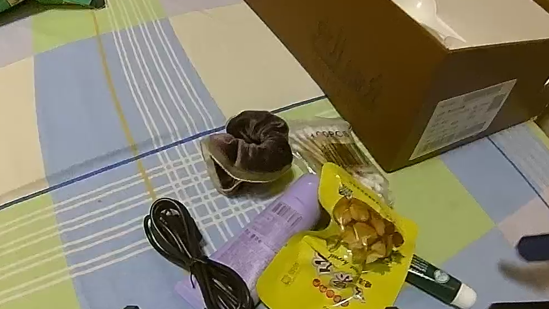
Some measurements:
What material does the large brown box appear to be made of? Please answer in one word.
Cardboard
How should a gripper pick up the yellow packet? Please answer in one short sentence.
Grasp it gently by an edge to avoid crushing its contents.
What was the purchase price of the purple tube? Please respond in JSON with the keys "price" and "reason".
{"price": null, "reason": "The purchase price cannot be determined from the photo."}
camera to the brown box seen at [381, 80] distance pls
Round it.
27cm.
